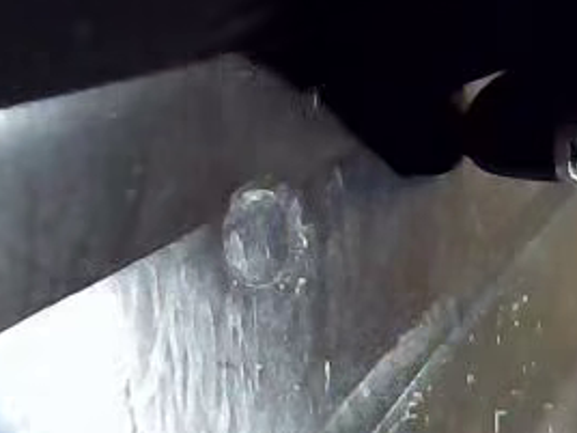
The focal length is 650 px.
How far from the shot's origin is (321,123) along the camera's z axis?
91mm

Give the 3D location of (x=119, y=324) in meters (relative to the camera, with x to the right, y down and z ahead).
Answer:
(-0.017, 0.011, 0.067)

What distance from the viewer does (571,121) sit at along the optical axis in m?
0.077

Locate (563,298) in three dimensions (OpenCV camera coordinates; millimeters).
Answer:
(51, 15, 120)

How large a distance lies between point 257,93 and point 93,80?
22 millimetres

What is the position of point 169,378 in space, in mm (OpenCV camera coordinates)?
(-12, 16, 69)

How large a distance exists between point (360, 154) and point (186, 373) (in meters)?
0.041

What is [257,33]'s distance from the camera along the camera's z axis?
7.9cm

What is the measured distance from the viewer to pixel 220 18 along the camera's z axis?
0.071 m

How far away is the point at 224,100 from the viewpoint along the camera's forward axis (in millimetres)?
79

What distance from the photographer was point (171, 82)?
75 mm

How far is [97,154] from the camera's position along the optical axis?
2.65 inches

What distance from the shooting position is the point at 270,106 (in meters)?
0.085

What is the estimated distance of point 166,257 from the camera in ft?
0.237
